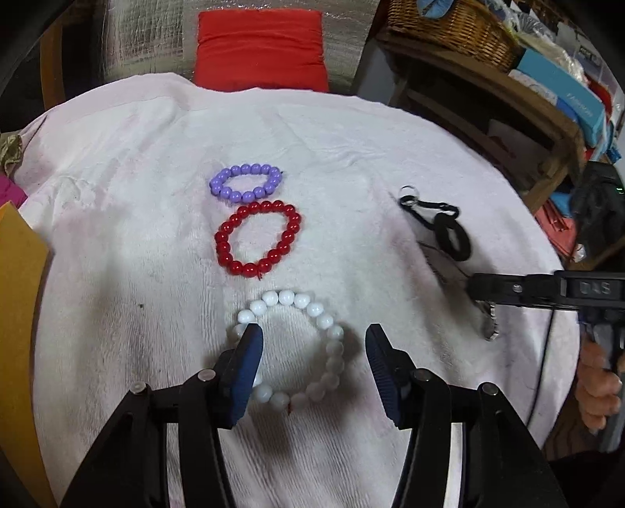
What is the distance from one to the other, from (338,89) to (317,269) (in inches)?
36.93

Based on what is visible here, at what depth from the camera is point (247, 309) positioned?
133 millimetres

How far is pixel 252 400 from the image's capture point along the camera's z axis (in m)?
0.105

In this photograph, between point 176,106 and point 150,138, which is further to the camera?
point 176,106

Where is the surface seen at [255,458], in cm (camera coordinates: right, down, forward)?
(-2.7, 9.1, 8.7)

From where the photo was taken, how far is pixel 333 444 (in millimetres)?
97

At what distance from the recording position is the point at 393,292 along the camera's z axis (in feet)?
0.508

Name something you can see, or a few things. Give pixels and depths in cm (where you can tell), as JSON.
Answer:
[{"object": "wicker basket", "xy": [456, 23]}, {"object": "orange box", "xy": [20, 312]}, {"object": "red cushion", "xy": [259, 47]}, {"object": "white towel", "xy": [137, 195], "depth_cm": 16.8}]

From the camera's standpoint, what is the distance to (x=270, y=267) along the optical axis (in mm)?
149

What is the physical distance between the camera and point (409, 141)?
33.9 centimetres

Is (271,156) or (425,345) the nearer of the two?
(425,345)

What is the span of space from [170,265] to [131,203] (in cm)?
8.9

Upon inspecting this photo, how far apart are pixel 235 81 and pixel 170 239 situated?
22.11 inches

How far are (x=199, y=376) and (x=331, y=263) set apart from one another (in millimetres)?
110

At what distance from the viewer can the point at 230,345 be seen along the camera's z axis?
119mm

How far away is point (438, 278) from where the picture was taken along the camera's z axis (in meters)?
0.170

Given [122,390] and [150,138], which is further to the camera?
[150,138]

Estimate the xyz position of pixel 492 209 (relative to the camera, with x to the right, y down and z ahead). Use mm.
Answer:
(275, -90, 281)
